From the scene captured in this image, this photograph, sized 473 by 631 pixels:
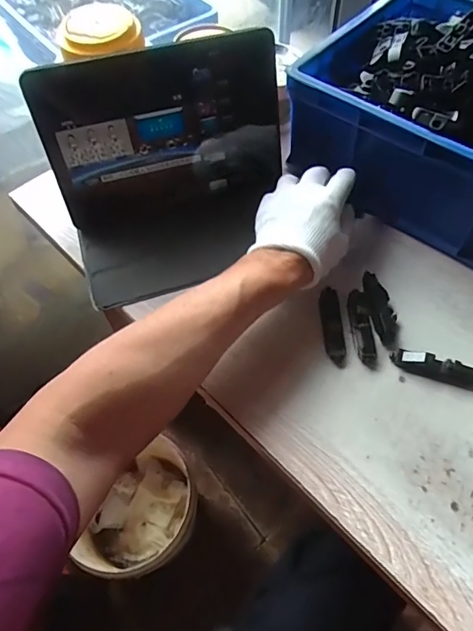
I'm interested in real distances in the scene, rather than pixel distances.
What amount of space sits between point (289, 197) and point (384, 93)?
0.14 m

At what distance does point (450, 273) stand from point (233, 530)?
32.50 inches

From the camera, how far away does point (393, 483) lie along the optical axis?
379 mm

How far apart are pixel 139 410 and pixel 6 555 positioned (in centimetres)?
12.2

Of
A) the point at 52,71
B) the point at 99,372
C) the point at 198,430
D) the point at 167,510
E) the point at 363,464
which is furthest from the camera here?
the point at 198,430

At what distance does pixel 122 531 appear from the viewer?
1.00m

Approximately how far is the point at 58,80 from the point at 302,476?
42.8 cm

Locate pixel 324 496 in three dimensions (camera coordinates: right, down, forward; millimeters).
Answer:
(73, 149, 375)

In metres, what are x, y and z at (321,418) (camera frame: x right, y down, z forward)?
(0.077, 0.093, 0.410)

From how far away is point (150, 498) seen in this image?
3.392 feet

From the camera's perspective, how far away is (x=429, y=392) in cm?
42.1

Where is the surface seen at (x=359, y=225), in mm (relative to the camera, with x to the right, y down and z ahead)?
(143, -104, 529)

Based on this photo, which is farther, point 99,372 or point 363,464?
point 363,464

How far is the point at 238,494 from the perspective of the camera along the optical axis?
3.581ft

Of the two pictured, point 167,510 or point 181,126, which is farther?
point 167,510

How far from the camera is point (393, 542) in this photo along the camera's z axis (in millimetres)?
355

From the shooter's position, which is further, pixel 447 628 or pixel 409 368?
pixel 409 368

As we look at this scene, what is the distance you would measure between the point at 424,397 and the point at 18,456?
0.34 metres

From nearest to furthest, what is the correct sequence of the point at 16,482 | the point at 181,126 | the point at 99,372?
the point at 16,482
the point at 99,372
the point at 181,126

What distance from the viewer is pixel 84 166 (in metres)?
0.49

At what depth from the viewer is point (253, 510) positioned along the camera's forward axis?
1.07m

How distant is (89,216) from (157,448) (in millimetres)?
560

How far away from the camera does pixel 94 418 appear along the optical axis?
0.31 meters
